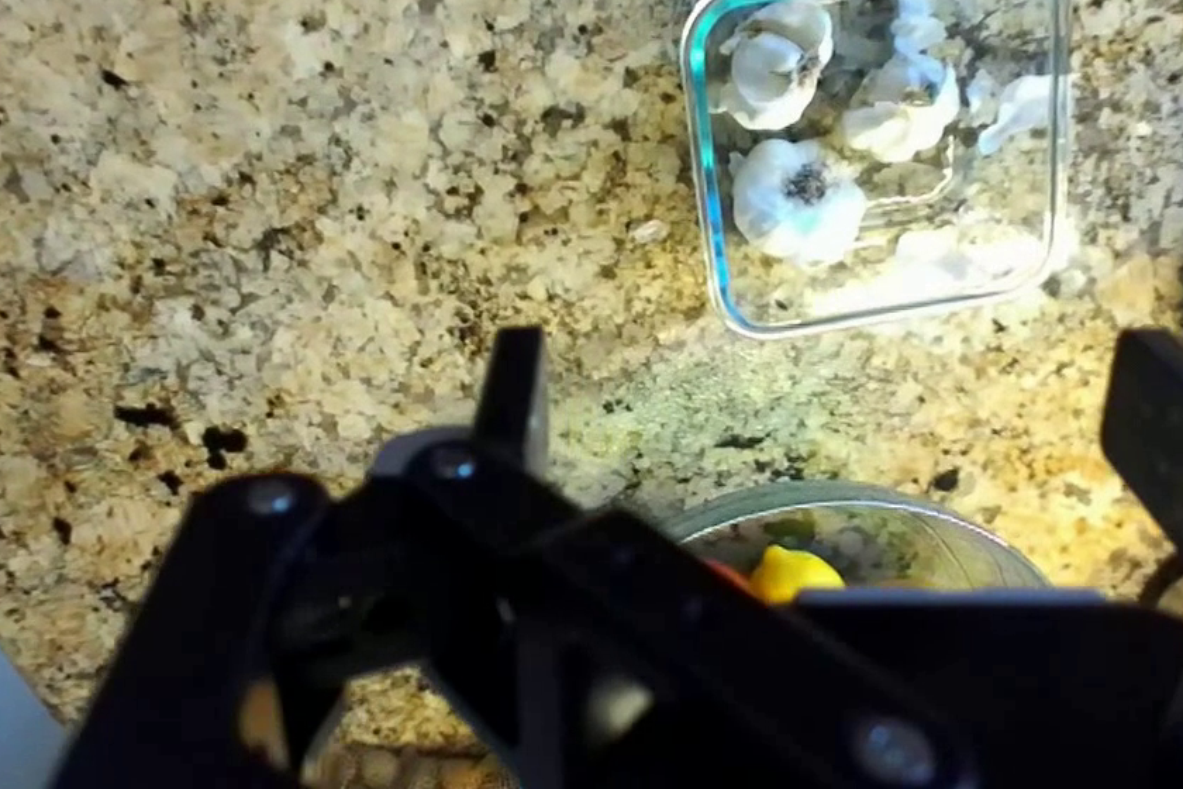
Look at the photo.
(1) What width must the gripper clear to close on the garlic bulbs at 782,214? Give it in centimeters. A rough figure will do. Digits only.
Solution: 6
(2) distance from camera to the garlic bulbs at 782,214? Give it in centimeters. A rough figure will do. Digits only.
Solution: 48
